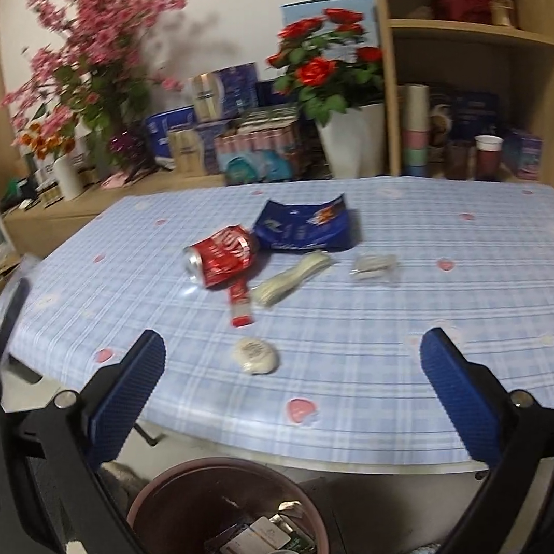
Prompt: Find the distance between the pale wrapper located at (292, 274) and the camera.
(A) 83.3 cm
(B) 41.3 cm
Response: B

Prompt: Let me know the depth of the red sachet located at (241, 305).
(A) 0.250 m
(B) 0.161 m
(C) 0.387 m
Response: C

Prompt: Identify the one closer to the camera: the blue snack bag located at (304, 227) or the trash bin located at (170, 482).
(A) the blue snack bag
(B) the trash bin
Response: B

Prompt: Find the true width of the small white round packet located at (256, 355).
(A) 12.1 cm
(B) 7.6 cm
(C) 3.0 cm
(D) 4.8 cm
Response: D

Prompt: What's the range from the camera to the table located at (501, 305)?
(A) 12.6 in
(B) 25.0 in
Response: A

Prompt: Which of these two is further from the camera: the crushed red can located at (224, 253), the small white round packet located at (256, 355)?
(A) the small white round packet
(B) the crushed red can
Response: B

